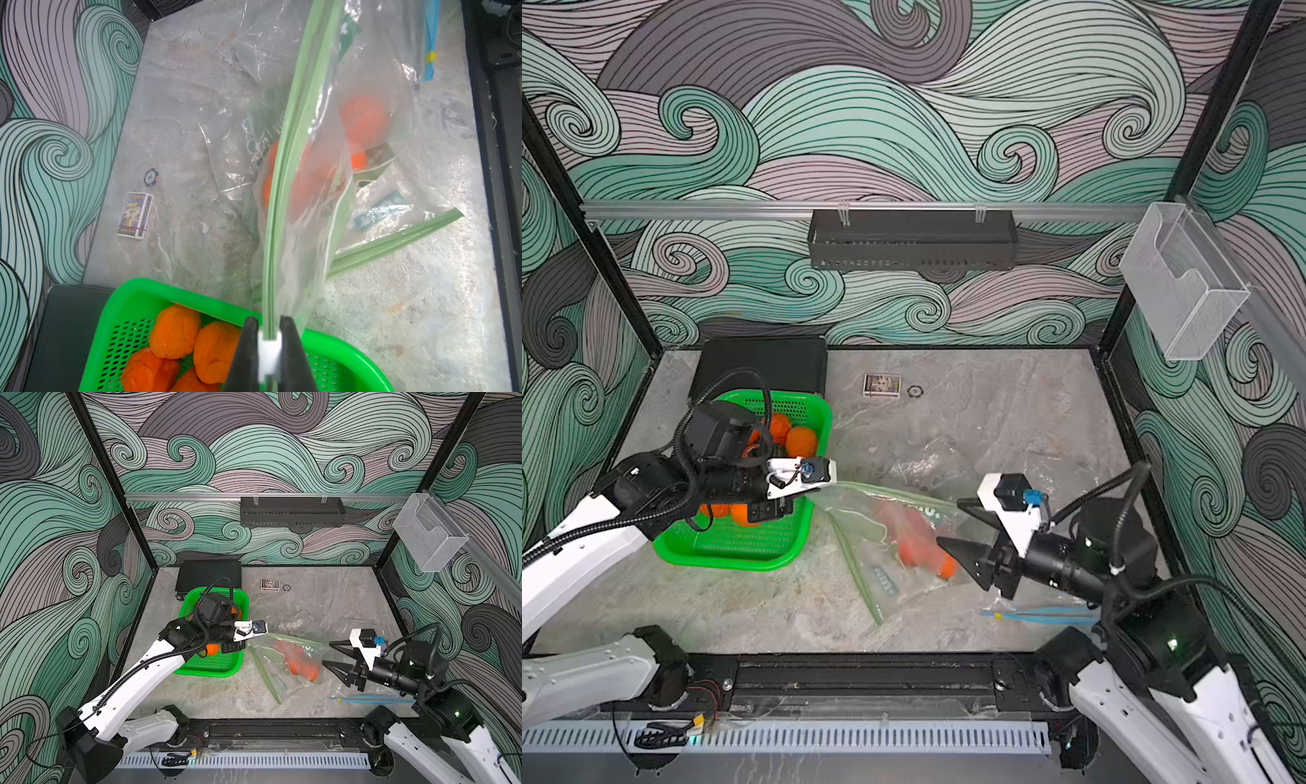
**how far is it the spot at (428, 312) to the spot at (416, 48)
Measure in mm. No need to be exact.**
340 mm.

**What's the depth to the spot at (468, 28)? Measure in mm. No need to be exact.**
298 mm.

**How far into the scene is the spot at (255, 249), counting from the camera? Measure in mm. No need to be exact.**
350 mm.

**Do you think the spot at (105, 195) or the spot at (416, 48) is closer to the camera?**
The spot at (416, 48).

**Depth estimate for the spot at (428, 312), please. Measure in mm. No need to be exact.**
244 mm.

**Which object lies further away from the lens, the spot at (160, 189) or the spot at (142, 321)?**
The spot at (160, 189).

